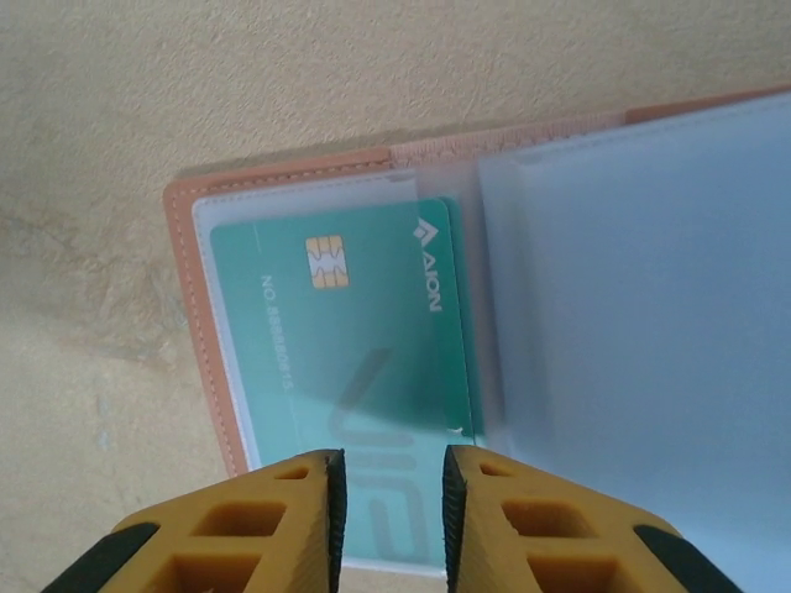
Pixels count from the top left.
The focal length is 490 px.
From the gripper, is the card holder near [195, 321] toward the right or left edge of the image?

left

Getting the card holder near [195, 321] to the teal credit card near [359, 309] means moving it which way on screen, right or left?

right

